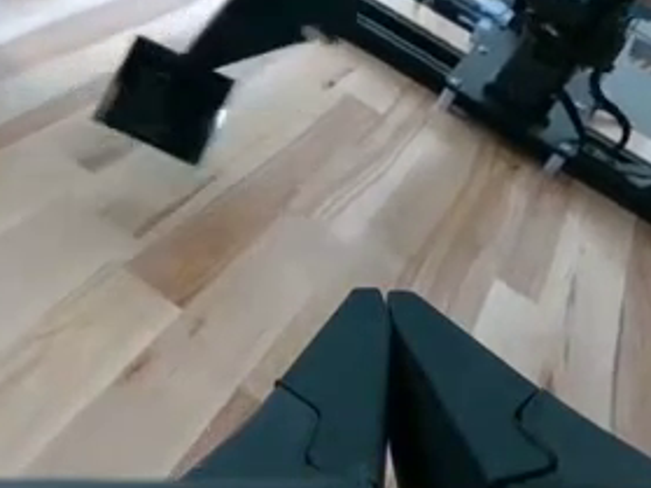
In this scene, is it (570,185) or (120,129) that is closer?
(120,129)

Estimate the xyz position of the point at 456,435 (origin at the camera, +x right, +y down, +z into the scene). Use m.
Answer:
(0.012, 0.017, 0.070)

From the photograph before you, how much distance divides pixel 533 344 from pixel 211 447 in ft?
0.730

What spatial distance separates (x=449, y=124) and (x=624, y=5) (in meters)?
0.163

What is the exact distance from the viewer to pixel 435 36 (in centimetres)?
72.5

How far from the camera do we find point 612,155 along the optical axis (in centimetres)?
66.6

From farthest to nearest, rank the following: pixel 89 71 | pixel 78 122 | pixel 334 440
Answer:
pixel 89 71, pixel 78 122, pixel 334 440

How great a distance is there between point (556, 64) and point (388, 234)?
0.246 metres

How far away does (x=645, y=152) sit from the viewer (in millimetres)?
728

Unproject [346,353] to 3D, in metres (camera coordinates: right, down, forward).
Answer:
(0.002, 0.012, 0.083)

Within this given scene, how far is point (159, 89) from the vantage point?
0.412 metres

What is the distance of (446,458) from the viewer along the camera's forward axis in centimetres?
7.4

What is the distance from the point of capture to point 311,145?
52.2 centimetres

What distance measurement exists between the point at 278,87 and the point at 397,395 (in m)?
0.499

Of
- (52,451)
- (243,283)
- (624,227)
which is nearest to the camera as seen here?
(52,451)

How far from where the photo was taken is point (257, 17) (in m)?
0.405

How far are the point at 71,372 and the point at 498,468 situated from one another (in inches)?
11.36

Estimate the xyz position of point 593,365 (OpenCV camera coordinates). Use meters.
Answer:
(0.165, 0.074, 0.468)

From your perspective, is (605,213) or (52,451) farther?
(605,213)

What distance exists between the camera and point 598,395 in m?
0.449

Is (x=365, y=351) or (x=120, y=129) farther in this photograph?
(x=120, y=129)

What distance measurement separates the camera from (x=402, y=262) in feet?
1.539

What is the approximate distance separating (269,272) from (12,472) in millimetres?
172
